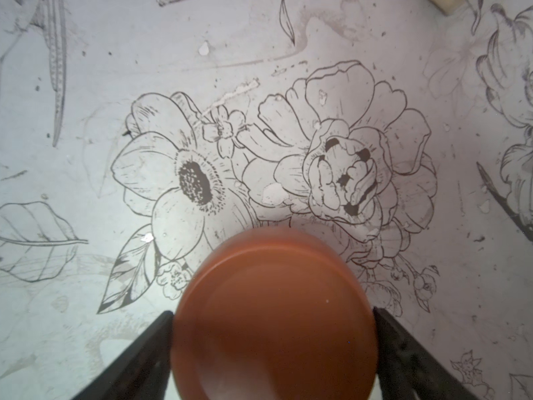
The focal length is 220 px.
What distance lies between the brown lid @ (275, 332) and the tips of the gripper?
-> 0.013 meters
